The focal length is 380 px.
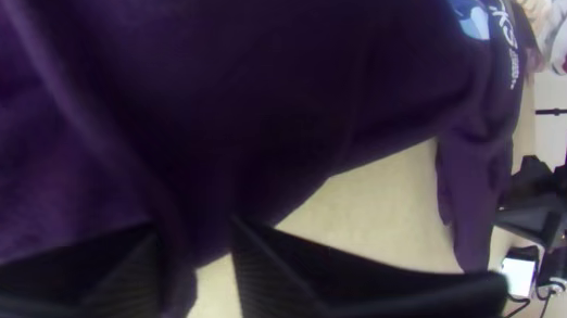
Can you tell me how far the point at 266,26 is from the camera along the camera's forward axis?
13.9 cm

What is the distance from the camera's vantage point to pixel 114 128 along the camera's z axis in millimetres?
103

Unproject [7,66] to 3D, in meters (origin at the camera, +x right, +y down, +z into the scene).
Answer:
(-0.079, -0.026, 0.085)

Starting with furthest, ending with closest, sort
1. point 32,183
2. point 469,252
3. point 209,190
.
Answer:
point 469,252
point 209,190
point 32,183

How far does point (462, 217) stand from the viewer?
0.906 feet

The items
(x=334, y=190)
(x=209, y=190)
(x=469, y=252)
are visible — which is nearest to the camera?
(x=209, y=190)

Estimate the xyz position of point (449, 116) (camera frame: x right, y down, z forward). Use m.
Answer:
(0.103, -0.024, 0.214)

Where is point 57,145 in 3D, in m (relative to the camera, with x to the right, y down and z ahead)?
(-0.065, -0.003, 0.095)

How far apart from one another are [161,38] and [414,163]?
190 mm

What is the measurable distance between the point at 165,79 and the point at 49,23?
0.138 feet

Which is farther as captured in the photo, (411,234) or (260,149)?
(411,234)

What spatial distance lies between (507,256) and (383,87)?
0.485 metres

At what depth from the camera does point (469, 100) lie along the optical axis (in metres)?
0.221

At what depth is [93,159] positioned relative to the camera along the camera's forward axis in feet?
0.329

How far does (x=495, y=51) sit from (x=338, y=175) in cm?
22.4

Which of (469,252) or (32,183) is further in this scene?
(469,252)

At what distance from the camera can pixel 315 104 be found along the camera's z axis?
0.497ft

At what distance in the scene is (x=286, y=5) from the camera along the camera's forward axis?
5.70 inches

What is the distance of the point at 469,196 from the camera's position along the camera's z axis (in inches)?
10.54

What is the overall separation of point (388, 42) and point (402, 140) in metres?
0.051

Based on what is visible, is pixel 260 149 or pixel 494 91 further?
pixel 494 91

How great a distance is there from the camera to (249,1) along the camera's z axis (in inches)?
5.25

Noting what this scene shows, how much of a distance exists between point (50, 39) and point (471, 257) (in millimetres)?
333
